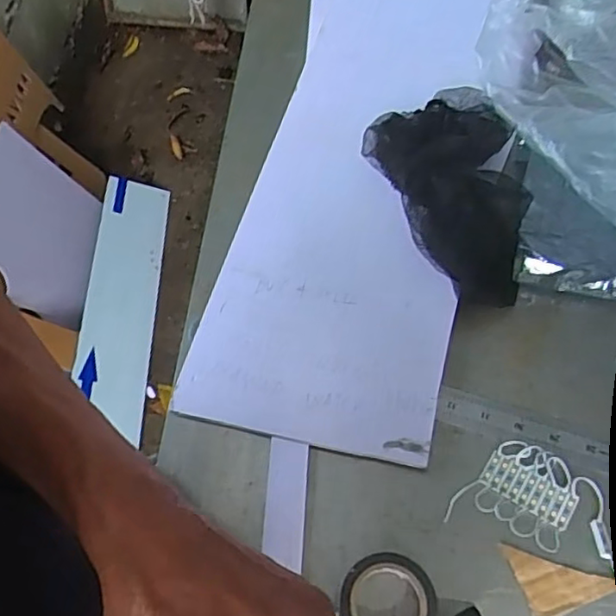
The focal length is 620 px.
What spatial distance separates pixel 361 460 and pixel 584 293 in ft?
0.74

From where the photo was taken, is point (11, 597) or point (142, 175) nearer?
point (11, 597)

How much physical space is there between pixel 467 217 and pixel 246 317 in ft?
0.66

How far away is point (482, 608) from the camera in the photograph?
1.314ft

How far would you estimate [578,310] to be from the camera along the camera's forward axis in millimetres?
506

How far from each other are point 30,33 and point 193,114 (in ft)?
1.45

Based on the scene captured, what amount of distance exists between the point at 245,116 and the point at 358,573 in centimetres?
46.4

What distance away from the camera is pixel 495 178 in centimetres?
53.0

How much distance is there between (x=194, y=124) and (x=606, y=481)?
151.5 cm

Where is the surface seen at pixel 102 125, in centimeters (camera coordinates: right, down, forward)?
(-58.0, -51.4, 173.5)

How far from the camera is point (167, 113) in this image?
1707 millimetres

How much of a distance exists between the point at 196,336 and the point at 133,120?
1397mm

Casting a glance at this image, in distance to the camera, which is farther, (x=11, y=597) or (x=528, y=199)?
(x=528, y=199)

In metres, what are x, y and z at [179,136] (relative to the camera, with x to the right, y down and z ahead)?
(-0.350, -0.467, 1.679)

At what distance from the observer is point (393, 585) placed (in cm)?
41.1

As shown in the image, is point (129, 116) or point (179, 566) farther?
point (129, 116)

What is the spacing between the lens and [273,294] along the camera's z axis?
518 millimetres

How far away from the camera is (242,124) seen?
0.64 m

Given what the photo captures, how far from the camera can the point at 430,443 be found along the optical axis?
0.45m

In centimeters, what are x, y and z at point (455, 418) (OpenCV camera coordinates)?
(11.1, 8.3, 46.3)

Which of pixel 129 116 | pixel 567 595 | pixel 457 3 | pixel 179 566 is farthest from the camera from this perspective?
pixel 129 116

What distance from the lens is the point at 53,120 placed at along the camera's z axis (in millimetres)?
1491

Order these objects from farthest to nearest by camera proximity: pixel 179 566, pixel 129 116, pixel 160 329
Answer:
pixel 129 116 > pixel 160 329 > pixel 179 566
